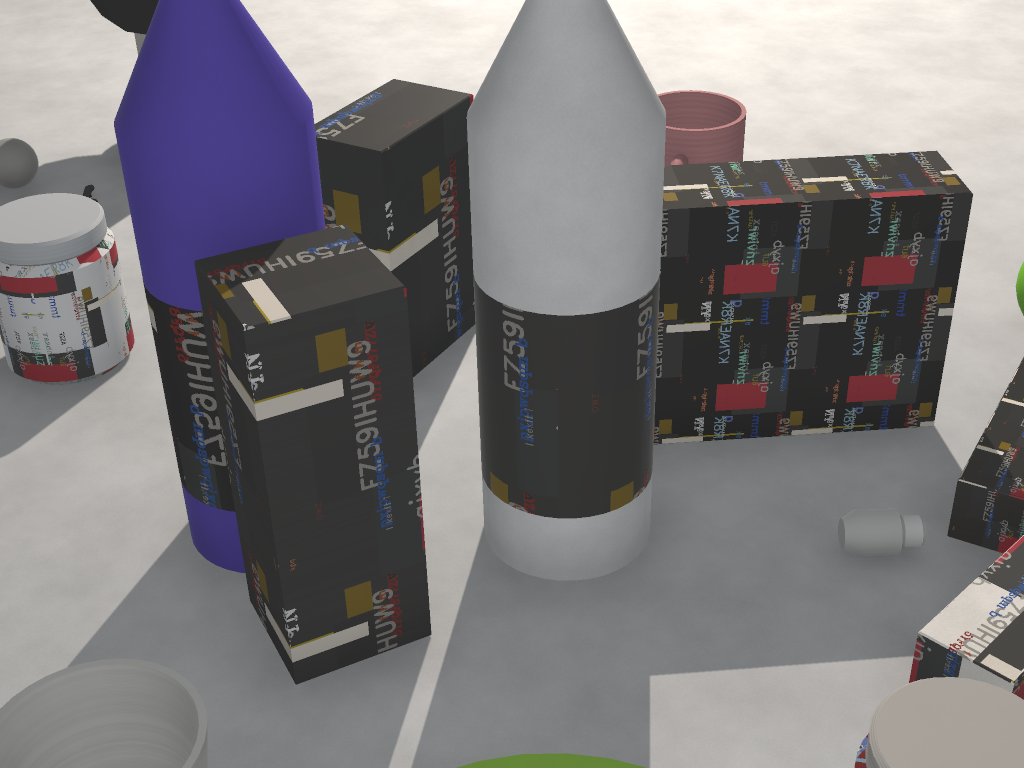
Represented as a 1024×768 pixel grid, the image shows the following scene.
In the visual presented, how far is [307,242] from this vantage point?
607 millimetres

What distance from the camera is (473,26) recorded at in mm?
1428

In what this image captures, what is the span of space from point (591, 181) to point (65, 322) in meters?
0.40

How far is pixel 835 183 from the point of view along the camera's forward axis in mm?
747

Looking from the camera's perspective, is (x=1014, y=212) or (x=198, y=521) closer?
(x=198, y=521)

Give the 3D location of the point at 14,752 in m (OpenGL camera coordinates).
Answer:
(-0.185, -0.137, -0.522)

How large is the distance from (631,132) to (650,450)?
0.586 feet

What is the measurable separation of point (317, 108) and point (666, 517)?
2.120 feet

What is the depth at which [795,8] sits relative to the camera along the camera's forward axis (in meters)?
1.45

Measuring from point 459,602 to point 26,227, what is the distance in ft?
1.19

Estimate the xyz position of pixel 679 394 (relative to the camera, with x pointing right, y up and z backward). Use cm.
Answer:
(9.4, -0.6, -78.8)

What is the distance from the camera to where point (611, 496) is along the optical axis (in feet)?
2.25

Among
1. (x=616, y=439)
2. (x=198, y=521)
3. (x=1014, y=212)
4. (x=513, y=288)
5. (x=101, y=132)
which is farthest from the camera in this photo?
(x=101, y=132)

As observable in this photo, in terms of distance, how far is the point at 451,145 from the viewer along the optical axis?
839mm

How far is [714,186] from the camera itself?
747mm

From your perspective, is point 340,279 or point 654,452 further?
point 654,452

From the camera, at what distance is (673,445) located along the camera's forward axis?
0.81 metres
